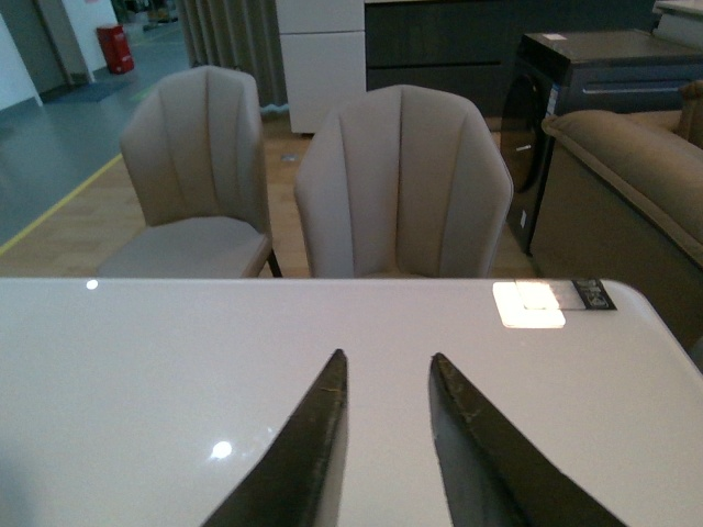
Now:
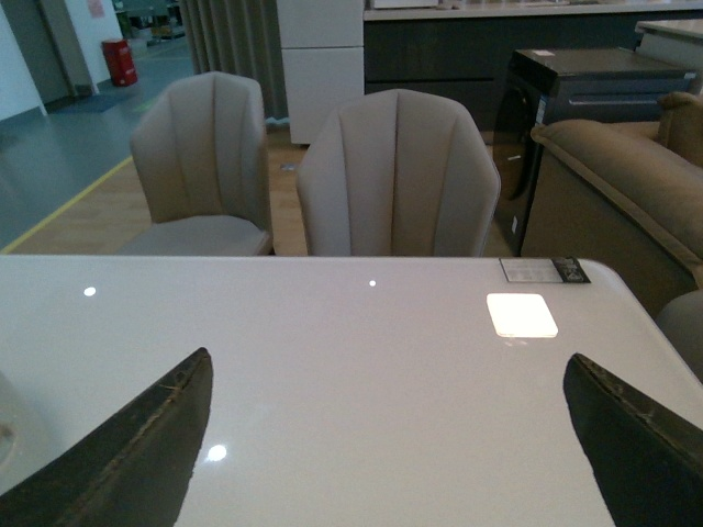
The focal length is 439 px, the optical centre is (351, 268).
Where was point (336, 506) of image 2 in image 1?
out of view
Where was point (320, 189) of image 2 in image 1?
[319, 196]
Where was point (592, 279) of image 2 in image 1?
[618, 305]
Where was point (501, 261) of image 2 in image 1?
[516, 283]
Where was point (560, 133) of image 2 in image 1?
[574, 125]
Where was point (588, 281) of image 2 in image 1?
[613, 308]
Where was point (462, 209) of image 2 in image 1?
[472, 215]
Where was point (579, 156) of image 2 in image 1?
[594, 150]
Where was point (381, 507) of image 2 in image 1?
out of view
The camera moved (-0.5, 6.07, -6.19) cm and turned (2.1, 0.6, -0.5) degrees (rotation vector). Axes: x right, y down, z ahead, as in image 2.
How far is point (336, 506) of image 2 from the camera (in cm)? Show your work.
Match in image 1: out of view, so can't triangulate
Depth by eye ≈ 41.2 cm
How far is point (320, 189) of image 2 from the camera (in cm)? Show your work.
Match in image 1: (319, 196)
Lens distortion: small
With the camera's turn undone = (319, 196) rotated by (-2.1, -0.6, 0.5) degrees = (315, 212)
Disparity in y = 212 - 189 = 23 px
Pixels from centre = 212 - 268 = -56 px
Depth = (focal length · move down - pixels from centre · move ahead) / disparity = (439 · 6.07 - (-56) · (-6.19)) / 23 = (2664.73 - 346.64) / 23 = 2318.09 / 23 = 100.8 cm
